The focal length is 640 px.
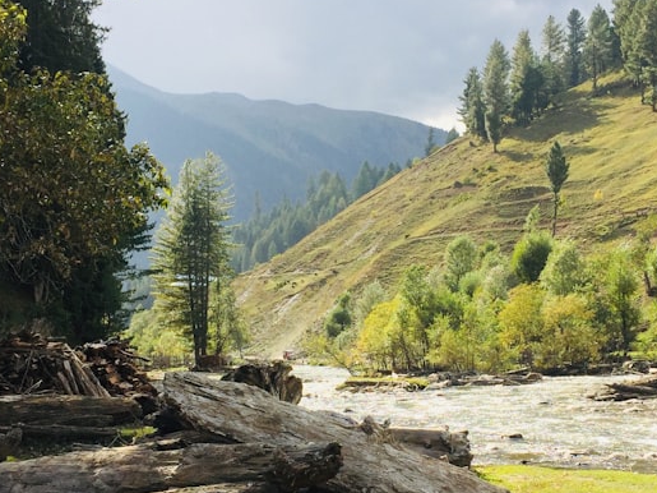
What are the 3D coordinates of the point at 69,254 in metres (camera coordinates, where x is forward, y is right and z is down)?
(28.87, -11.44, 0.48)

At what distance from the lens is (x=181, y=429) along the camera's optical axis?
32.9 ft

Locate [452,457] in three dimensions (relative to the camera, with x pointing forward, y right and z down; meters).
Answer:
(14.24, 2.84, 4.87)

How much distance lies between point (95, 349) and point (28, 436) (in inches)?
265

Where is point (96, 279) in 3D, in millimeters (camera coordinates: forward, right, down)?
(37556, -13399, 2020)

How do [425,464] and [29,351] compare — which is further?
[29,351]

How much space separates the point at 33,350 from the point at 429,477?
42.7 feet

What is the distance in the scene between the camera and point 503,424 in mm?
37735

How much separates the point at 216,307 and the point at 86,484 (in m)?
71.8

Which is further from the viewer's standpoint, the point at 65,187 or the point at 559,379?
the point at 559,379

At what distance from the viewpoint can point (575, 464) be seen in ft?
78.7

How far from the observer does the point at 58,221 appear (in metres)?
18.5

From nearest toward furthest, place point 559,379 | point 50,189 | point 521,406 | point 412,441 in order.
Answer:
point 412,441 < point 50,189 < point 521,406 < point 559,379

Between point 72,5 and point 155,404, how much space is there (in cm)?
3471

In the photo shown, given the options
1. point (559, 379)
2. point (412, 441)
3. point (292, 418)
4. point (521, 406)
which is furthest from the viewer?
point (559, 379)

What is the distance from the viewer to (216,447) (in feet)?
28.8

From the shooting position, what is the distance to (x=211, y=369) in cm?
5149

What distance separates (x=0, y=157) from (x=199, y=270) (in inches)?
2120

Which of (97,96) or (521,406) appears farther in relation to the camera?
(521,406)

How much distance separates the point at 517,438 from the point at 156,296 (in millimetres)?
49677

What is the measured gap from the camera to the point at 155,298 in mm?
73470

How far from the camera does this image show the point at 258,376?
653 inches

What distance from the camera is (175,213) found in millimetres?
71225
